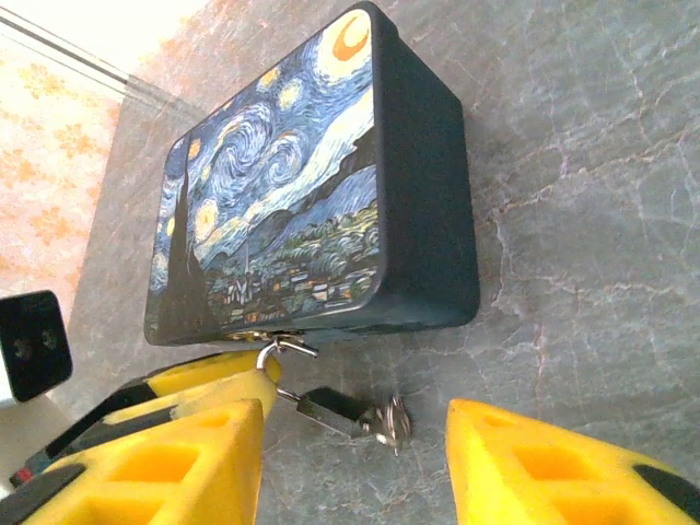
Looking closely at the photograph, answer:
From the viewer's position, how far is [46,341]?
18.6 centimetres

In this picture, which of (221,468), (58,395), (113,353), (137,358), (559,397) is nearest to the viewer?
(221,468)

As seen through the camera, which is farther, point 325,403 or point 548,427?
point 325,403

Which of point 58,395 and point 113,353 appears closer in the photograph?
point 113,353

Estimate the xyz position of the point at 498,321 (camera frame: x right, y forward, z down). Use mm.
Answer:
(62, 183, 27)

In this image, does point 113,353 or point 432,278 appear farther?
point 113,353

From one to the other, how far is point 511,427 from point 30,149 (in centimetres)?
77.4

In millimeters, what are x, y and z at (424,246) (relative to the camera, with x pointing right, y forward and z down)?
(26, 156, -4)

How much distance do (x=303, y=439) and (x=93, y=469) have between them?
19.2cm

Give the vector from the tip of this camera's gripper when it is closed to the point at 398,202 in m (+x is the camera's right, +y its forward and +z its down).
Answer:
(0.015, 0.052, -0.054)

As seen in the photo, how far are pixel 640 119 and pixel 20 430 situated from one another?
0.271 meters

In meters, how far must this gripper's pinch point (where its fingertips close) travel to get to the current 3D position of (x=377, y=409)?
0.123

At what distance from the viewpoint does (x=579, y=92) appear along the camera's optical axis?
182mm

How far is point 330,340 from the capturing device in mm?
238

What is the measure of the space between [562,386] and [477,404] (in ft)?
0.306

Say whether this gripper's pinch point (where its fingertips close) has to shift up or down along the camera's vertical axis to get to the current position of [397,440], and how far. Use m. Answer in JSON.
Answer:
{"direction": "down", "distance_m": 0.050}

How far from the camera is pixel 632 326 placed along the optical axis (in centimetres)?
15.0

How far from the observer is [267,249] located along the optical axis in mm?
176

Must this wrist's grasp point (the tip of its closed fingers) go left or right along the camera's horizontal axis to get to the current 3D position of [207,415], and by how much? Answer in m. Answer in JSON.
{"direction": "left", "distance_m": 0.029}

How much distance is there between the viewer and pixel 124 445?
70 millimetres

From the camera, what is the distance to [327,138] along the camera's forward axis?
0.539 feet

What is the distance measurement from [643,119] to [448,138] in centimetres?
7.6

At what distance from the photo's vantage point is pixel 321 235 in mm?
155

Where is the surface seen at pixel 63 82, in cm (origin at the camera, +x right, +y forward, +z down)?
(-45.7, 66.6, -27.8)

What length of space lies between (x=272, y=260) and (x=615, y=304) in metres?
0.130

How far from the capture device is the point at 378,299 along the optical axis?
0.135 meters

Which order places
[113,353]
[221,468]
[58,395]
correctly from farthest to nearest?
1. [58,395]
2. [113,353]
3. [221,468]
